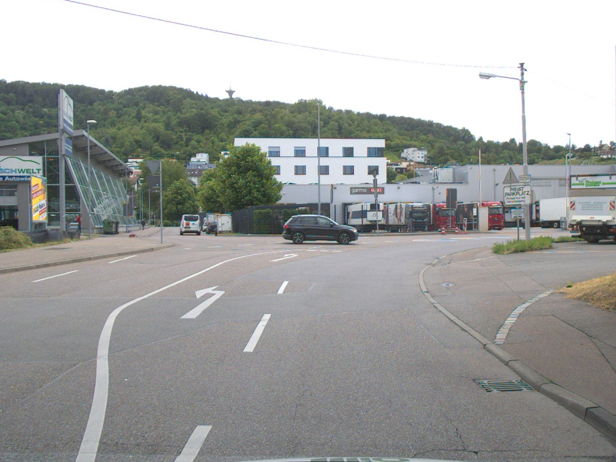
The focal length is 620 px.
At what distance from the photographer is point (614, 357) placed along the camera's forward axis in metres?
6.60

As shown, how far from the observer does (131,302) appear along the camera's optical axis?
38.6 feet

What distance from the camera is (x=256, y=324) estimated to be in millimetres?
9420

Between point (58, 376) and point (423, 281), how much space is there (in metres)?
11.3

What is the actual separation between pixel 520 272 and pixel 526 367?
11786mm

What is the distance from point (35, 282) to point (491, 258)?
53.8 feet

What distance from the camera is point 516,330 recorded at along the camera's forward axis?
864 cm

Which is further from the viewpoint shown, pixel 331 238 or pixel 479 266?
pixel 331 238

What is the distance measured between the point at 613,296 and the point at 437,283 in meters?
5.83

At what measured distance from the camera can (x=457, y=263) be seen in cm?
2274

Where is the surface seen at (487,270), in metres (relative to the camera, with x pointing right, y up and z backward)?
(5.54, -1.16, -19.04)

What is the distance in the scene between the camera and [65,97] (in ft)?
146

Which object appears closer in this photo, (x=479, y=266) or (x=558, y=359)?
(x=558, y=359)

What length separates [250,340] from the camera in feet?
26.6

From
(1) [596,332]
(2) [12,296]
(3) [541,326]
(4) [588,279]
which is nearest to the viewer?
(1) [596,332]

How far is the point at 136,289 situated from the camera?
46.3 ft

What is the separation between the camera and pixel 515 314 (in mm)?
10009

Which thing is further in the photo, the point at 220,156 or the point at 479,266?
the point at 220,156

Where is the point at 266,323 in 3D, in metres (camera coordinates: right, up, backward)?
(-0.63, -1.34, -9.41)

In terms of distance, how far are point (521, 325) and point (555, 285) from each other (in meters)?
5.85

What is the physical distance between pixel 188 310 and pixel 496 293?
6547 millimetres

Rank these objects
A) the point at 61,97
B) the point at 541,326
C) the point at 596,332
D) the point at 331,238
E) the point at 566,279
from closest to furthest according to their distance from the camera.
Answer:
the point at 596,332 → the point at 541,326 → the point at 566,279 → the point at 331,238 → the point at 61,97

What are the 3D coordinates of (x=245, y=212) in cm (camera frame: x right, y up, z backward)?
(-539, 150, -5333)
